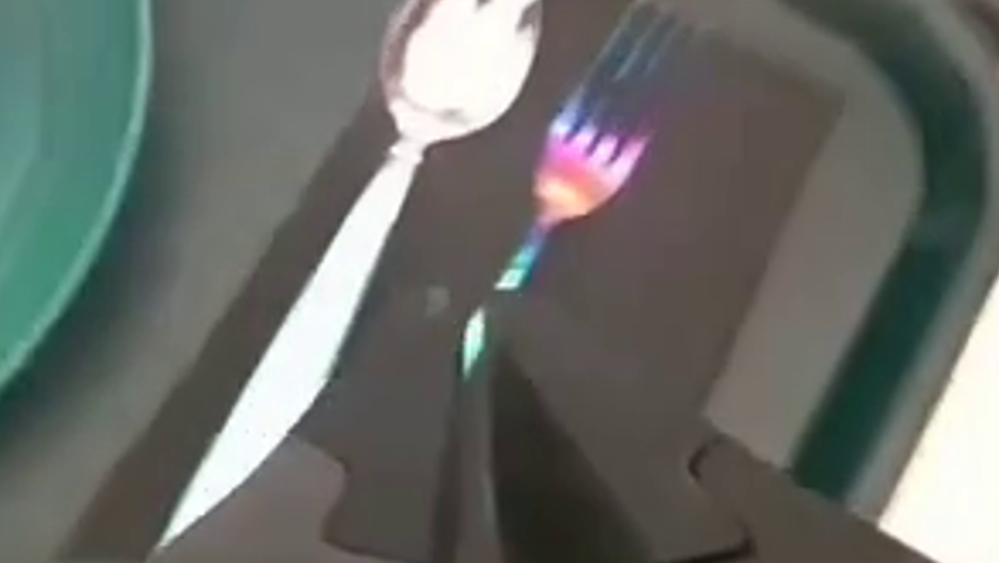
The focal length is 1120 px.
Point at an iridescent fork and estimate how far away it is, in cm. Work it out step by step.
Position in the image: (598, 134)
Opposite edges: (550, 129), (626, 180)
Size in pixels = sqrt((626 - 550)**2 + (180 - 129)**2) = 92 px
Real size ~ 2.5 cm
Depth = focal length * real size / size in pixels = 1120 * 2.5 / 92 = 30.4 cm
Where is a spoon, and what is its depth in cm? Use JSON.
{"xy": [461, 35], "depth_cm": 32.1}
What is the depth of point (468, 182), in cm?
30.6
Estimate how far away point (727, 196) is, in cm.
30.2
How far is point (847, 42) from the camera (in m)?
0.315
